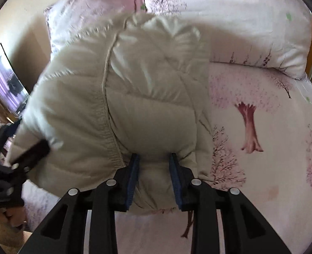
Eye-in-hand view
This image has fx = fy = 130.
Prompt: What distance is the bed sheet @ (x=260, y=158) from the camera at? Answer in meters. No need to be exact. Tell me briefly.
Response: Measured from the camera, the bed sheet @ (x=260, y=158) is 0.14 m away.

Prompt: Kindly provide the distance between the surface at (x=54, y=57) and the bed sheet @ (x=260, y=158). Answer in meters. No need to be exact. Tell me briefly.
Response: Straight-line distance, the surface at (x=54, y=57) to the bed sheet @ (x=260, y=158): 0.32 m.

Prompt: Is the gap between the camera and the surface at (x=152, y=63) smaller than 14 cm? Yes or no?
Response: yes

